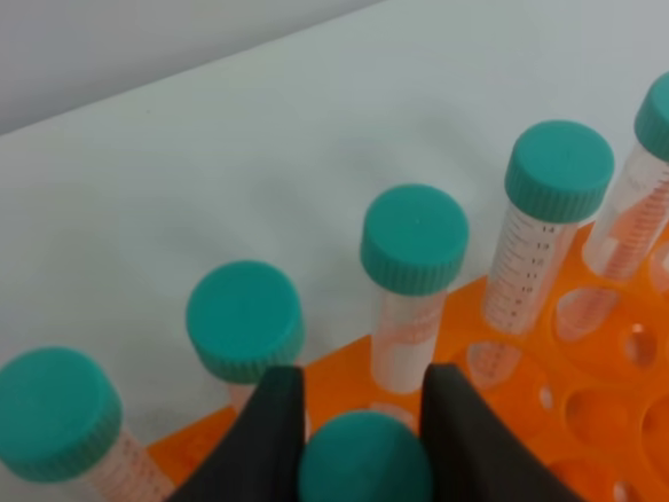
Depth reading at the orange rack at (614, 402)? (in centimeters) About 17.9 cm.
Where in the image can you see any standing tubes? (536, 243)
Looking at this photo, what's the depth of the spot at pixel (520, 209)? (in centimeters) About 14.5 cm.
